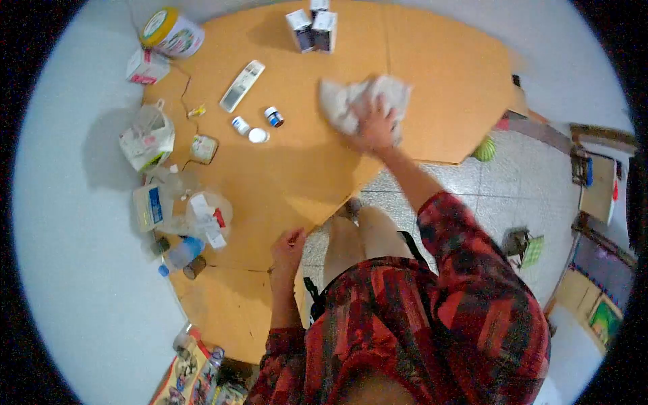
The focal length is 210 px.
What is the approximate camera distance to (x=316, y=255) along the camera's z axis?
135.8 cm

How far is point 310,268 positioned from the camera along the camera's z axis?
137.3 centimetres

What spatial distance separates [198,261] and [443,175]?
4.557 ft

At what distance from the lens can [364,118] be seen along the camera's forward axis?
0.445 metres

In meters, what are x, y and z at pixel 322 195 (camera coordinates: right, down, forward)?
(-0.016, -0.026, 0.535)

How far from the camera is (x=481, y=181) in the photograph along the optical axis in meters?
1.187

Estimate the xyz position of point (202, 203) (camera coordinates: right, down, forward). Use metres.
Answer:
(-0.322, -0.004, 0.460)

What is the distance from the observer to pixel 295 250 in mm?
435

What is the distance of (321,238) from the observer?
4.391 ft

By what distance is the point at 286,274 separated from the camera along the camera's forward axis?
0.411m

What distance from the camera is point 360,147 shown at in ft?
1.498

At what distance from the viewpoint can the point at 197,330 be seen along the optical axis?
0.741m

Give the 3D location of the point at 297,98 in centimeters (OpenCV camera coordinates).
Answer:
(-8.1, -27.2, 47.5)
